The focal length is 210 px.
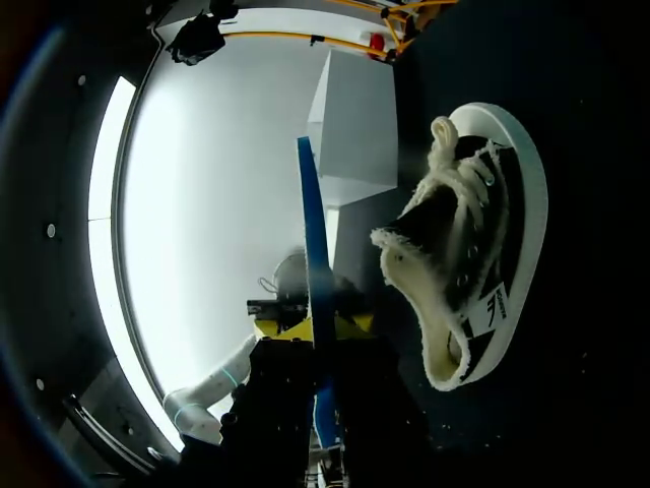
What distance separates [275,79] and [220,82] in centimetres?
37.7

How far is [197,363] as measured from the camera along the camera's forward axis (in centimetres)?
117.1

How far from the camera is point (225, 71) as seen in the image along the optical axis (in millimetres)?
1005

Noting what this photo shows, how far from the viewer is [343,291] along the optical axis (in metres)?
0.23

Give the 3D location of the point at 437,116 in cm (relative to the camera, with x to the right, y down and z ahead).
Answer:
(15.4, -17.5, 23.3)

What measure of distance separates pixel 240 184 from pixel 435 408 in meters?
1.26

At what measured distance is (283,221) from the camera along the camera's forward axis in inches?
48.83

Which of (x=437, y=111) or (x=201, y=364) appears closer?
(x=437, y=111)

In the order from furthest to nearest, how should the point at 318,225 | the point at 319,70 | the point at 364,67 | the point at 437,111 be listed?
the point at 319,70
the point at 364,67
the point at 437,111
the point at 318,225

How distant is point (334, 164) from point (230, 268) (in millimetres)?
1061

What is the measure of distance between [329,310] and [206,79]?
1642mm

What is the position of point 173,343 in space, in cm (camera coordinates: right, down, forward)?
(-107.1, 70.7, 109.2)

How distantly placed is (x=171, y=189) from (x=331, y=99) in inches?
44.90

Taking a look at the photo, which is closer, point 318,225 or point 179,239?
point 318,225

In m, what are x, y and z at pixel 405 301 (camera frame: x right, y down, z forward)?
(0.121, 0.091, 0.304)

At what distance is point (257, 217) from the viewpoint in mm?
1190

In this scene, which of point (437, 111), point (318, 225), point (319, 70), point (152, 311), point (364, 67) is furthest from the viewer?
point (319, 70)

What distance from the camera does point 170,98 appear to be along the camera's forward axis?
2.902 feet

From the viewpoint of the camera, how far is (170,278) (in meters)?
1.04

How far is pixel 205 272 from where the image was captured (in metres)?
1.12

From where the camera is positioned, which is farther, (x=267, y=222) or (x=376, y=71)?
(x=267, y=222)

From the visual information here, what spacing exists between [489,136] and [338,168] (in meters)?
0.24

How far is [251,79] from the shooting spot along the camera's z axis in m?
1.07
